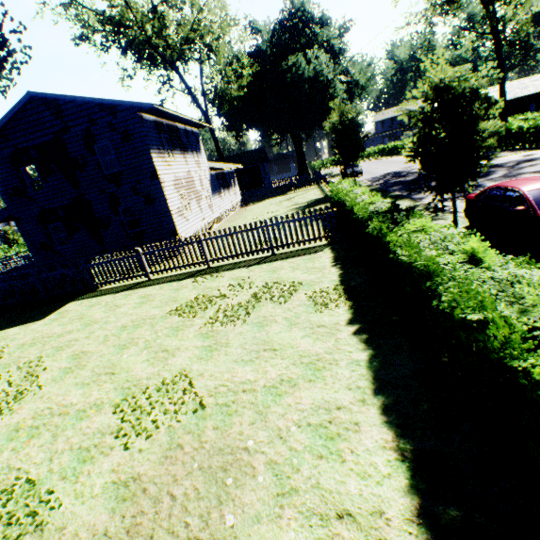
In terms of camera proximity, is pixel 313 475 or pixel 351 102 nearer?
pixel 313 475

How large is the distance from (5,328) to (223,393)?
41.8 ft

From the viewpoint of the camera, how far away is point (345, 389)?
5.03m

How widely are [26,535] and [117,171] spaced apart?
16942 mm

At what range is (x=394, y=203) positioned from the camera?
345 inches

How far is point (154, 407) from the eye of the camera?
5704 mm

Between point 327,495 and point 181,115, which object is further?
point 181,115

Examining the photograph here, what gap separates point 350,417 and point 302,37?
6104 cm

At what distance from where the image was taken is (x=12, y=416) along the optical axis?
6.58 m

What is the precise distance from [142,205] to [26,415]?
13345 mm

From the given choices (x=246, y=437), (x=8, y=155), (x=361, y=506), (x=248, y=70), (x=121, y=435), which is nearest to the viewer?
(x=361, y=506)

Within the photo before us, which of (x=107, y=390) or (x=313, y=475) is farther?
(x=107, y=390)

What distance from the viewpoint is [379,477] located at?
361 centimetres

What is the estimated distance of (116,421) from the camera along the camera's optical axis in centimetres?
562

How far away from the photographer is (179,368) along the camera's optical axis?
6.77 m

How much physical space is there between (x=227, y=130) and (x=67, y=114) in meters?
40.2

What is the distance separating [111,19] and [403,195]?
35.2 metres

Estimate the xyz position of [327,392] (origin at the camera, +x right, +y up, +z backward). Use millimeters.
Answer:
(959, -2052, -5069)

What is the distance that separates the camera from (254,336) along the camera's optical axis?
288 inches

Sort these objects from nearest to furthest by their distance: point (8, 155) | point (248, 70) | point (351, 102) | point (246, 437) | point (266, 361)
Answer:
1. point (246, 437)
2. point (266, 361)
3. point (8, 155)
4. point (248, 70)
5. point (351, 102)

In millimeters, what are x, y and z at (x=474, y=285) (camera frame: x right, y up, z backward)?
(2564, -189, -3808)

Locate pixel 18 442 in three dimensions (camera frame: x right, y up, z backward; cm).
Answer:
(-480, -329, -572)

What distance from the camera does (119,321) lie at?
409 inches
